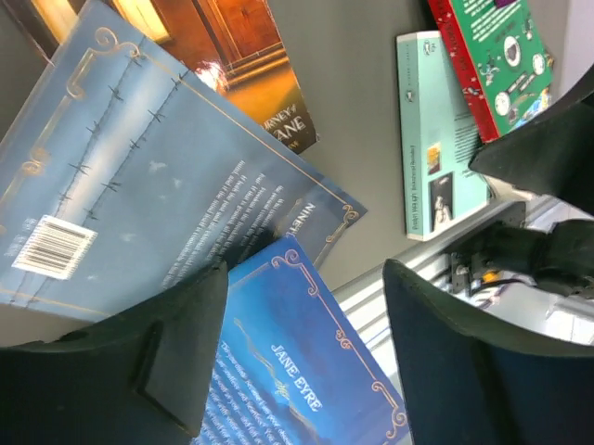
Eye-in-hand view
Tell me the distance from the camera to the blue-orange book near column 297, row 371. Use centimetres. Use a full sentence. The blue-orange book near column 297, row 371 sits 21.6 centimetres from the camera.
Estimate depth: the grey-blue book near column 167, row 204. Use centimetres. Use a full sentence. The grey-blue book near column 167, row 204 sits 19.8 centimetres from the camera.
Does the spot at pixel column 88, row 414 fall at a range of less than 4 centimetres from the camera? Yes or no? no
